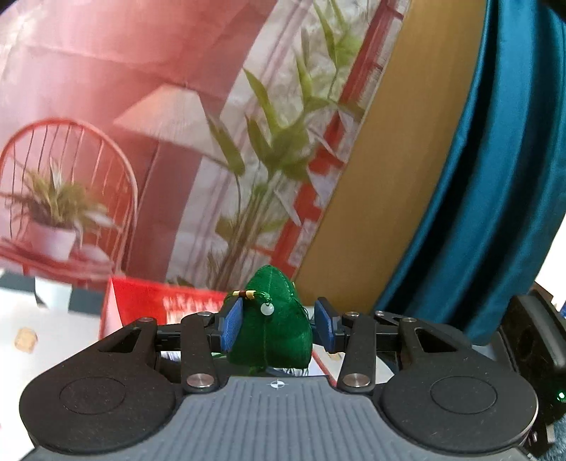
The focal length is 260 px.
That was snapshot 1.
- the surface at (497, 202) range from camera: 19 inches
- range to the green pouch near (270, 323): 5 inches
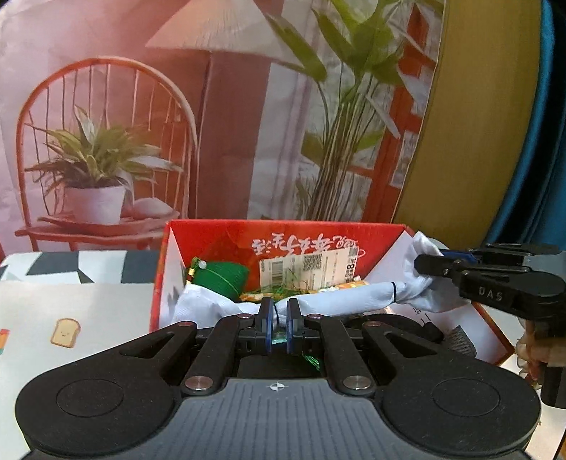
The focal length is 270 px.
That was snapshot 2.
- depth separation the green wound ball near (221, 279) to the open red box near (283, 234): 2 inches
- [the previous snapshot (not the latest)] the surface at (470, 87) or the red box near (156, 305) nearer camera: the red box near (156, 305)
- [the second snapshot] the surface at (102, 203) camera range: 19 inches
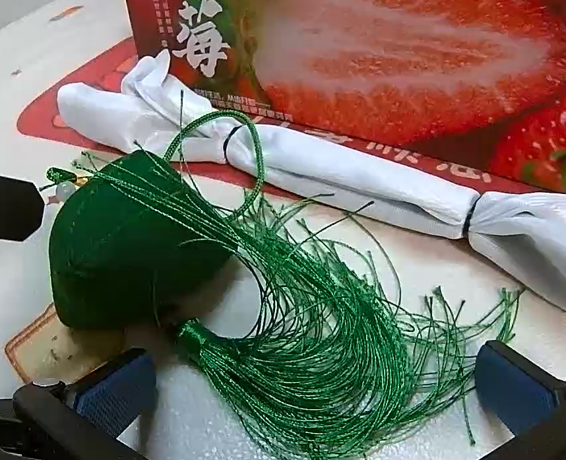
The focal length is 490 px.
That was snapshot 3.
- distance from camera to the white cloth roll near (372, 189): 8 inches
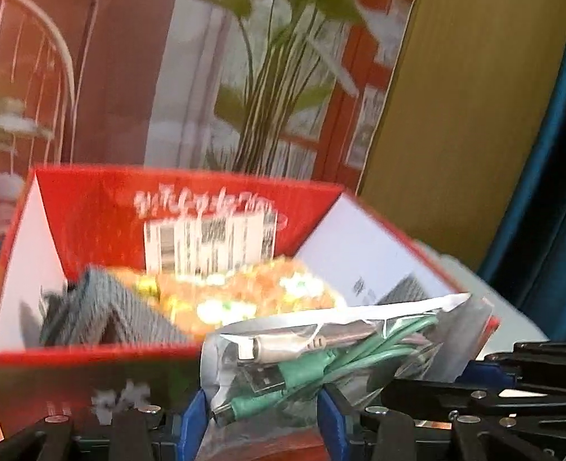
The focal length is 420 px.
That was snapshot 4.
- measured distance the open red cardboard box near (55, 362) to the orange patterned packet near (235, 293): 7 inches
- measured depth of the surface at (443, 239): 33 inches
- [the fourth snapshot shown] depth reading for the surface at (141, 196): 14 inches
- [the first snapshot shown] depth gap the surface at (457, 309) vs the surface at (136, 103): 3 inches
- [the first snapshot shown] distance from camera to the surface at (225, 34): 19 inches
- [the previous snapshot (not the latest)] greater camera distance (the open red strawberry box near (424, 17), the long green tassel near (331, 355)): the open red strawberry box
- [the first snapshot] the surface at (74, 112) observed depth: 16 inches
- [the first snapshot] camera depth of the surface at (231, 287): 31 inches
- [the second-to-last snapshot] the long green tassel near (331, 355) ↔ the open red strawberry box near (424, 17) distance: 6 inches
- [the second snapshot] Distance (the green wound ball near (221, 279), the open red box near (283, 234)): 4 inches
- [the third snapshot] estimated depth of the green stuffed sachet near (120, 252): 6 inches
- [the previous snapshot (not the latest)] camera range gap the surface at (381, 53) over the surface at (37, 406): 6 inches
